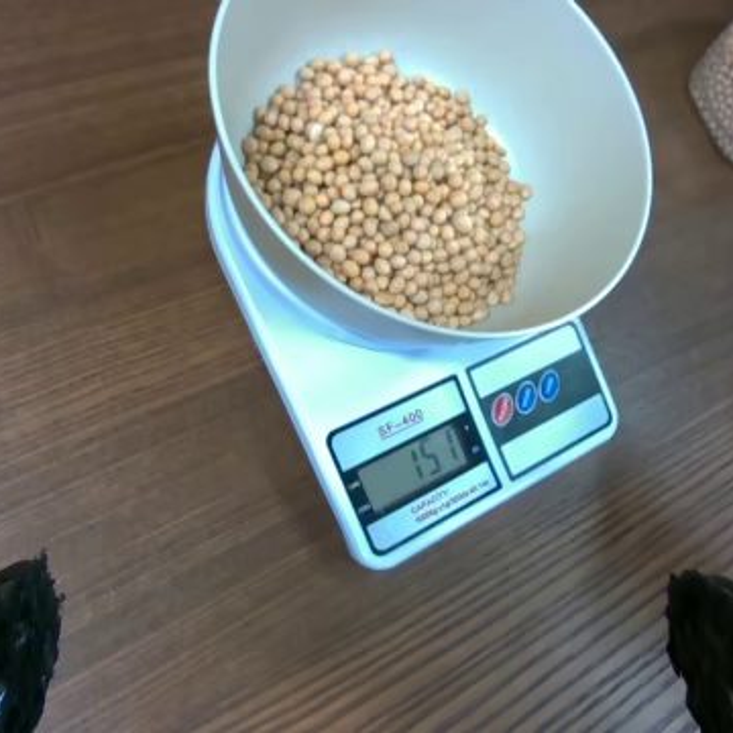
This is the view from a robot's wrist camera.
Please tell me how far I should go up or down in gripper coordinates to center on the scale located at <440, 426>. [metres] down by 0.077 m
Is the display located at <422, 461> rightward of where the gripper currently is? yes
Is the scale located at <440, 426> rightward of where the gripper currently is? yes
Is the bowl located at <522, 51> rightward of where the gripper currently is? yes
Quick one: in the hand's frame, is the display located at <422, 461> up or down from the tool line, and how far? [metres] down by 0.089 m
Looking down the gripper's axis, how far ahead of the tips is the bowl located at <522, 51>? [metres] 0.241 m
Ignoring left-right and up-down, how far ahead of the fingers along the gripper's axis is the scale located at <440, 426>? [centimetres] 17.7 cm
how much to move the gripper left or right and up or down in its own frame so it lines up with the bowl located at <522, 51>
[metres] right by 0.061 m, then up by 0.070 m
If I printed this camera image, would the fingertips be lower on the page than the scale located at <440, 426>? yes
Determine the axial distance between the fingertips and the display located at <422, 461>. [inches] 6.6 in
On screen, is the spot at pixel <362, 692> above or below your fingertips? below
